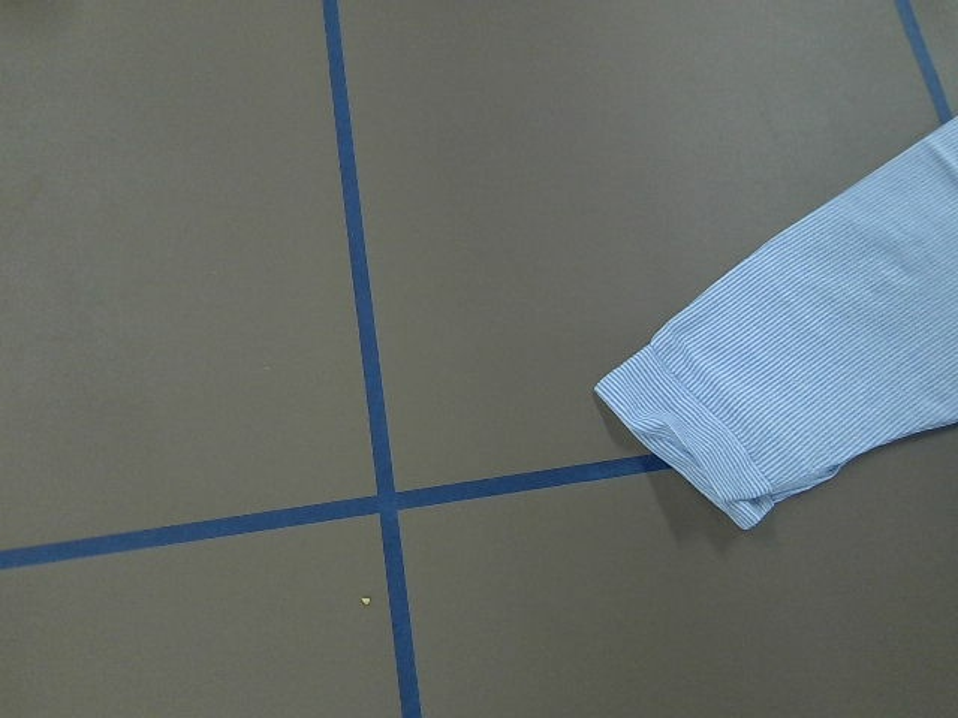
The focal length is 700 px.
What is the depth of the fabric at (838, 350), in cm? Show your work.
Physical size ≈ 13.7 cm
Edges: (768, 243), (896, 438)
Size in the image = sqrt((896 - 768)^2 + (438 - 243)^2) = 233 px
Distance from the camera = focal length * physical size / size in the image = 700 * 13.7 / 233 = 41.2 cm
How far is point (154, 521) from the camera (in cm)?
38.3
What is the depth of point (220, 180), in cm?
43.5
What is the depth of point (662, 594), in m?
0.383
